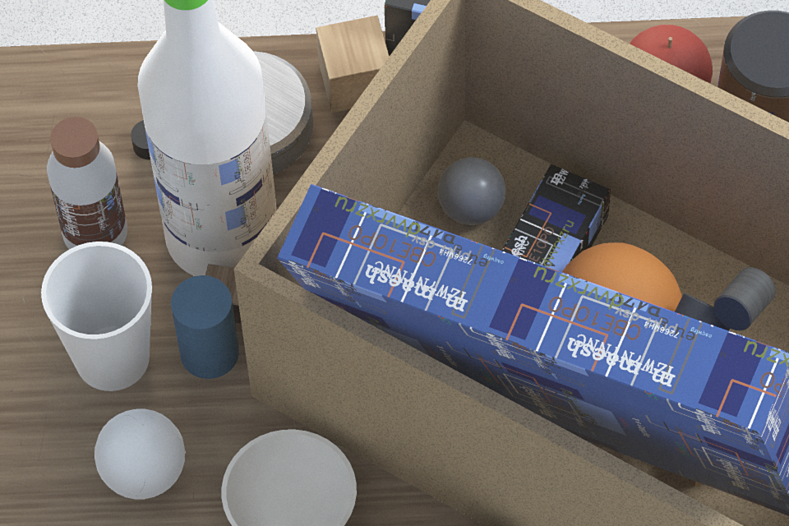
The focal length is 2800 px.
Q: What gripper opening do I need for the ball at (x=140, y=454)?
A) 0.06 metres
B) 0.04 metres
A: A)
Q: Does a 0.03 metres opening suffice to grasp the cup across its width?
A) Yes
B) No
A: B)
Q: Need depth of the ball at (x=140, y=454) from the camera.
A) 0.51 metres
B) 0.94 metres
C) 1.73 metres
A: C)
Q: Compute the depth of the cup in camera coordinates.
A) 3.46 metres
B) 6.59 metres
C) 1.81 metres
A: C)
